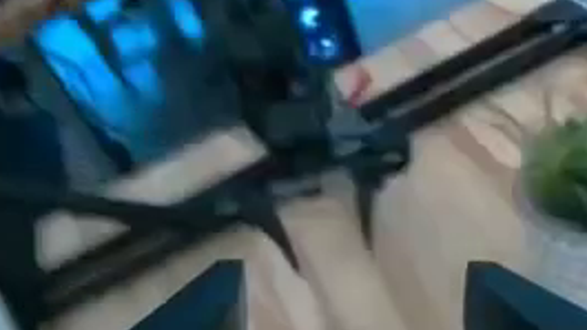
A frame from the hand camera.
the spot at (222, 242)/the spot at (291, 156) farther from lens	the spot at (222, 242)
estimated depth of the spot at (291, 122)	25 inches
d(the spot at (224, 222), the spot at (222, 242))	1 inch
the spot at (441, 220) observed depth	29 inches
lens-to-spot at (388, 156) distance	26 inches
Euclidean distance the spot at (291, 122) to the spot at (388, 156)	4 inches
